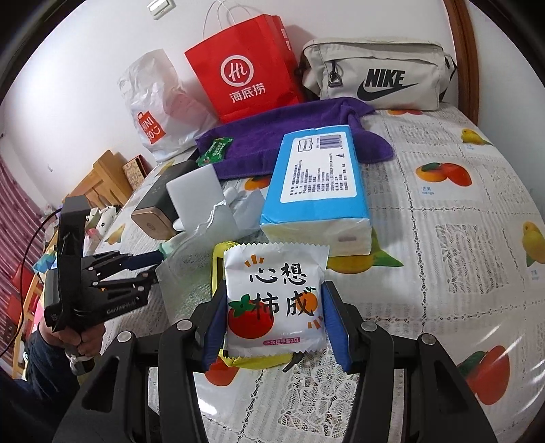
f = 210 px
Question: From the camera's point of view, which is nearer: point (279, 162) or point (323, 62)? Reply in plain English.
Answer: It looks like point (279, 162) is nearer.

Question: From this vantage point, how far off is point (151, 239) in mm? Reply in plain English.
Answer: Somewhere near 318 mm.

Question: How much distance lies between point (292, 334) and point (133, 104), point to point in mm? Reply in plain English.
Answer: Around 638 mm, point to point.

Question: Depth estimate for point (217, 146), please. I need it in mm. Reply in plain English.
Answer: Close to 431 mm.

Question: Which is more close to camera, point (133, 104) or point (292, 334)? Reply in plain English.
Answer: Point (292, 334), I think.

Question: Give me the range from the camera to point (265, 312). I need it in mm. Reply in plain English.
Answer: 95 mm, roughly.

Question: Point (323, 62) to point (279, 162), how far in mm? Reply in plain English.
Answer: It's about 334 mm.

